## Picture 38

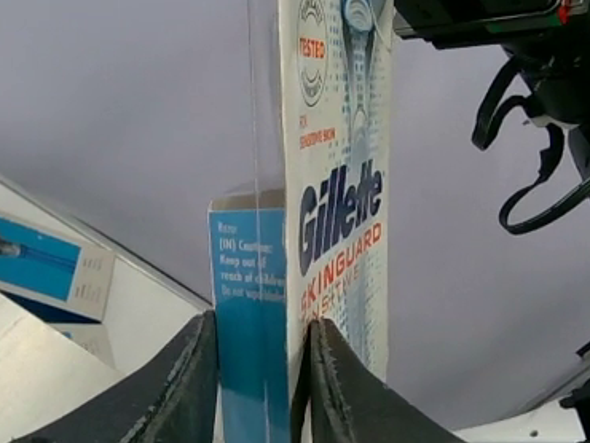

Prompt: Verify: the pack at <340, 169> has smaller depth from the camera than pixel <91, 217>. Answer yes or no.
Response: Yes.

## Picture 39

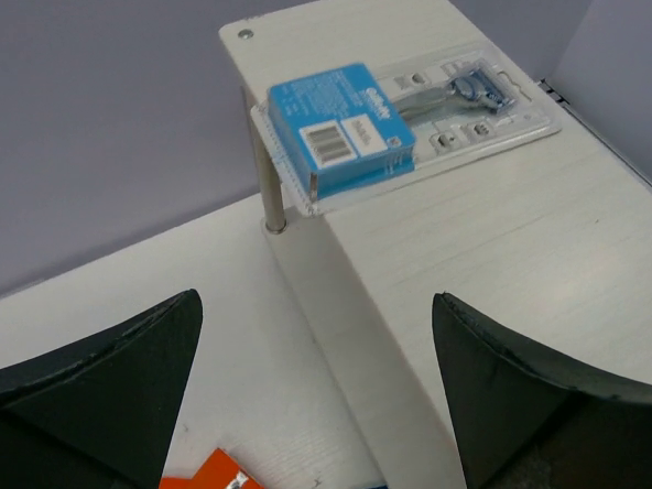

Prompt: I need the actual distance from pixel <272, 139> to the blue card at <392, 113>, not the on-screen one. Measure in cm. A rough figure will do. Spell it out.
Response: Eight centimetres.

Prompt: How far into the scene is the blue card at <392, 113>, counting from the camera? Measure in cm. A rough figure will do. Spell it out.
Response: Twenty-seven centimetres.

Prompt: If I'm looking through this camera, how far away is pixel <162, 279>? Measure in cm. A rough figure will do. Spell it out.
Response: Sixty-two centimetres.

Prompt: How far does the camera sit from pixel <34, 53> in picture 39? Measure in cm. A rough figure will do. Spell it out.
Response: Thirty-nine centimetres.

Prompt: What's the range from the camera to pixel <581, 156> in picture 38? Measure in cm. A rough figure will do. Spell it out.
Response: Thirty-six centimetres.

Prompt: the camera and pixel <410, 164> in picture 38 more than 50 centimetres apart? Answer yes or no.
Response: Yes.

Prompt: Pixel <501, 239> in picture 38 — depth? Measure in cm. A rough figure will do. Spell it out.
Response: Seventy-three centimetres.

